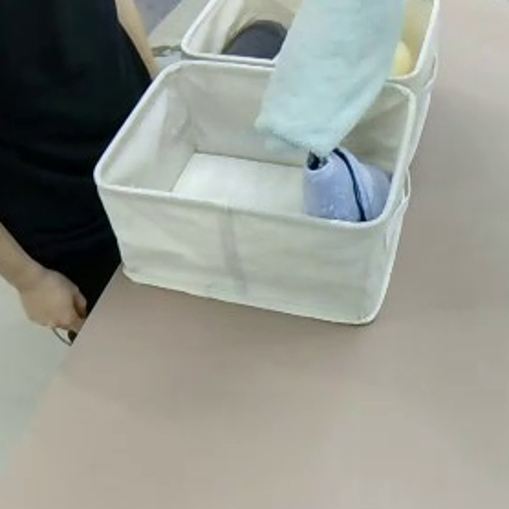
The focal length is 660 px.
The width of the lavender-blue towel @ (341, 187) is 2.3 in.
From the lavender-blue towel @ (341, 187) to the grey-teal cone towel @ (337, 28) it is 5.3 in.
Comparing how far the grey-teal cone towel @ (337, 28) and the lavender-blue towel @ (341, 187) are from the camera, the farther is the lavender-blue towel.
